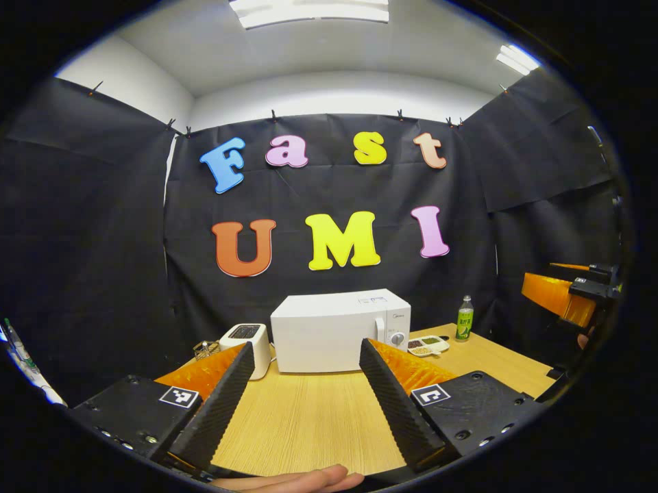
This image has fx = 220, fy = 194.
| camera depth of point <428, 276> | 1.005 meters. |
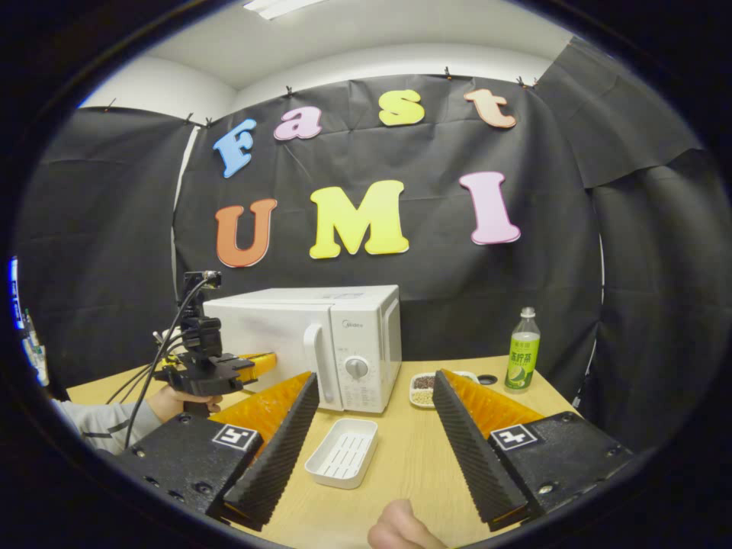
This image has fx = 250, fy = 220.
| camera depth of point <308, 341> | 0.383 meters. |
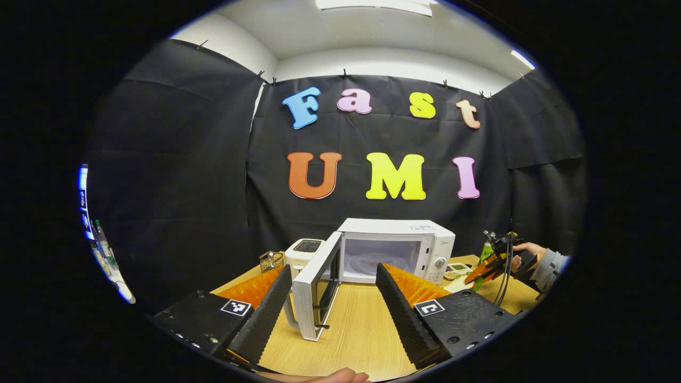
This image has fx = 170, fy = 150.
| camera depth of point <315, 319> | 0.226 meters. |
